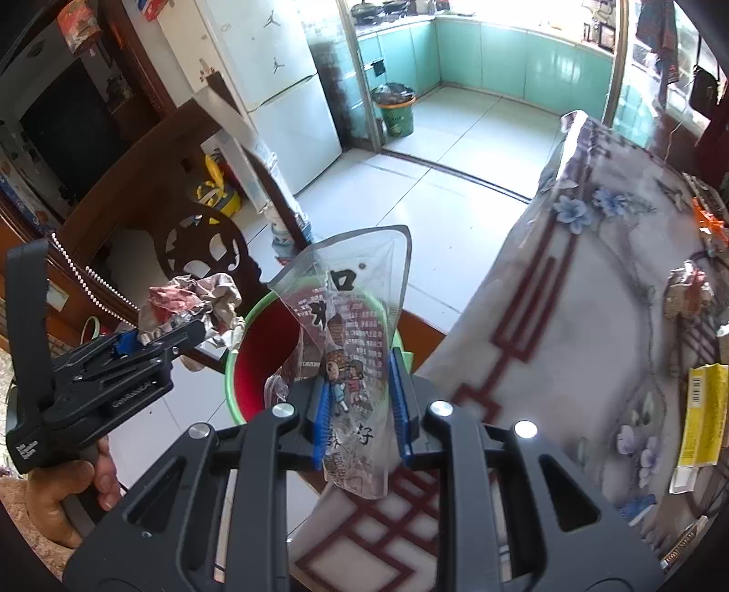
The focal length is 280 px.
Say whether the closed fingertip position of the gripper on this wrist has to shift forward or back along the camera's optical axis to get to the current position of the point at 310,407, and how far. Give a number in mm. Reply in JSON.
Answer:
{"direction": "back", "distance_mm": 49}

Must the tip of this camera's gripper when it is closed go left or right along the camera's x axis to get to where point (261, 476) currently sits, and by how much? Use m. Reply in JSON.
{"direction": "left", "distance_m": 0.024}

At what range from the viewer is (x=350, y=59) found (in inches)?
46.61

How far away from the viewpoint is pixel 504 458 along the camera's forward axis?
0.060 meters

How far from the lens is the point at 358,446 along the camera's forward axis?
10.2cm

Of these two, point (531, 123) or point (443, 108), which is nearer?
point (531, 123)

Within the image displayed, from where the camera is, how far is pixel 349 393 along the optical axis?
0.104 m

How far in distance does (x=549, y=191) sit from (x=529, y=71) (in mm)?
2330

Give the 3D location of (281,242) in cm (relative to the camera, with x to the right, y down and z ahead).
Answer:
(-18.6, -9.9, 62.2)

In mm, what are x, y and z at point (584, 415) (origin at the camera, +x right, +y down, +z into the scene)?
(194, 114, 168)

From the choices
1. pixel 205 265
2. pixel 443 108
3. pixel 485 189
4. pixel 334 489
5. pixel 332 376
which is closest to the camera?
pixel 332 376

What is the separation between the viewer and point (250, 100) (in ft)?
3.453

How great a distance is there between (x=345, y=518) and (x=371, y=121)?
178.5 cm

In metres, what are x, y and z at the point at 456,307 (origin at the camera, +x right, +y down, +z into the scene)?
(0.359, 0.084, 1.036)

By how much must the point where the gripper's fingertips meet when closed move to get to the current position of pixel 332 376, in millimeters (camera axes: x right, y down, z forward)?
(-13, -2, -26)

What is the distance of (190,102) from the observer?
318 mm

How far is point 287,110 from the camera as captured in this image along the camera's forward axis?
4.051 ft

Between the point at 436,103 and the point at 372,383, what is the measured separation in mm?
2509

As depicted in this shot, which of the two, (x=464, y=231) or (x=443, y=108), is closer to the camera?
(x=464, y=231)

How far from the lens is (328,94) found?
1487 millimetres

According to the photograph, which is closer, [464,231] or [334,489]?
[334,489]

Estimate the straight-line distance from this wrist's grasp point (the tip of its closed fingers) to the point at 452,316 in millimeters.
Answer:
957

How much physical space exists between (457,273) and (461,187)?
1.803 ft

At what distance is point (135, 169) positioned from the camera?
0.995ft

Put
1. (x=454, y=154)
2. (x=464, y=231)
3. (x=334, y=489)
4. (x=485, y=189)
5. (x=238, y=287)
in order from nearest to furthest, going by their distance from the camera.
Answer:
(x=334, y=489) → (x=238, y=287) → (x=464, y=231) → (x=485, y=189) → (x=454, y=154)

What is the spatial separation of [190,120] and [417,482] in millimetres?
550

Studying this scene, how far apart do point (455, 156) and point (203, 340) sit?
1.701 meters
